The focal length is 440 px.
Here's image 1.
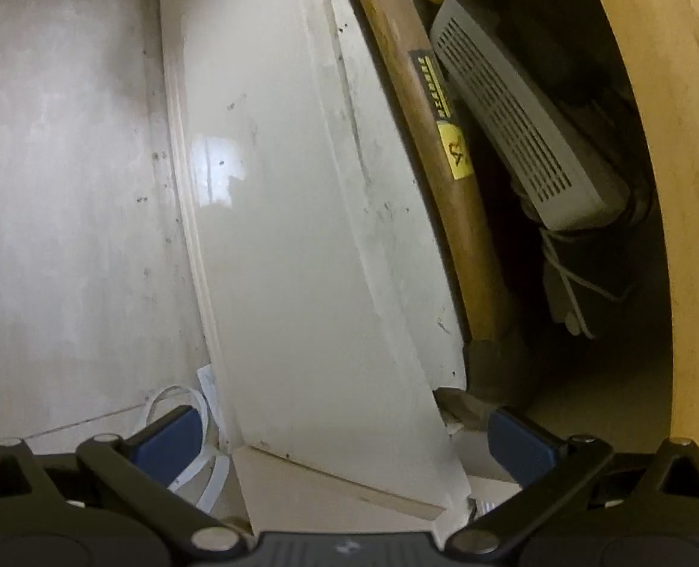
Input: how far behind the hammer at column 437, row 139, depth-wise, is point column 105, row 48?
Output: 0.083 m behind.
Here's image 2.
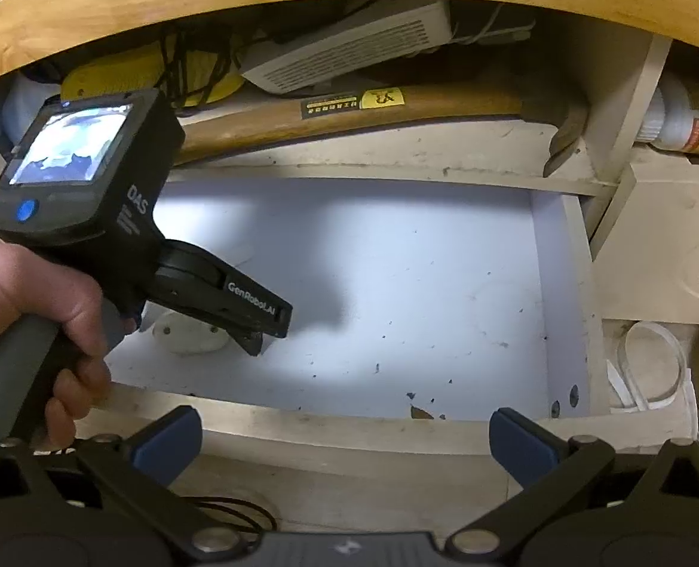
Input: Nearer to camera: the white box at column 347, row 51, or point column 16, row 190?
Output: Point column 16, row 190 is the nearer one.
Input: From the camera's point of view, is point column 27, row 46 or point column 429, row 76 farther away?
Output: The farther one is point column 429, row 76.
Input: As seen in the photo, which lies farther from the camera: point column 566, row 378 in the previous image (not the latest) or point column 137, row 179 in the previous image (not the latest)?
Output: My answer is point column 137, row 179 in the previous image (not the latest).
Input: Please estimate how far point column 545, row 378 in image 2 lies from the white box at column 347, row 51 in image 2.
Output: 0.235 m or so.
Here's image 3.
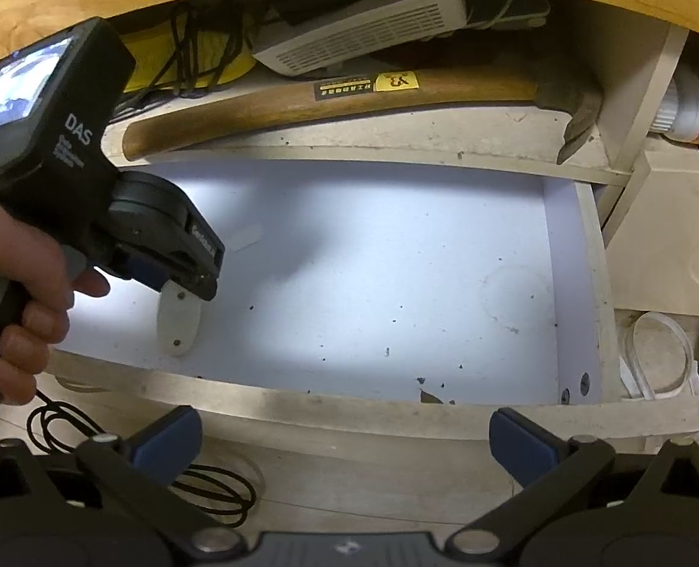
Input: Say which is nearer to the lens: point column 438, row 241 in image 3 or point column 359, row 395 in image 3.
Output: Point column 359, row 395 in image 3, I think.
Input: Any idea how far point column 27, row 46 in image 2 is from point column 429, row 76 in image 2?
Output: About 0.241 m, straight-line.
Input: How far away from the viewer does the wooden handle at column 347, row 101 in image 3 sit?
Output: Maybe 0.237 m.
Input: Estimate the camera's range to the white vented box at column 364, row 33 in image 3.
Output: Depth: 0.238 m.
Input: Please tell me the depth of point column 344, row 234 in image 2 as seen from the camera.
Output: The camera is 0.320 m from point column 344, row 234 in image 2.
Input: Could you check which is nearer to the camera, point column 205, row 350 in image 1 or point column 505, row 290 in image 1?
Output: Point column 505, row 290 in image 1 is the nearer one.
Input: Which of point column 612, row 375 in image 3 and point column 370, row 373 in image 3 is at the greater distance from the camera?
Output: Point column 370, row 373 in image 3 sits farther back.
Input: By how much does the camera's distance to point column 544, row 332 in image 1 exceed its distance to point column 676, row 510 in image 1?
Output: It's 0.179 m farther away.
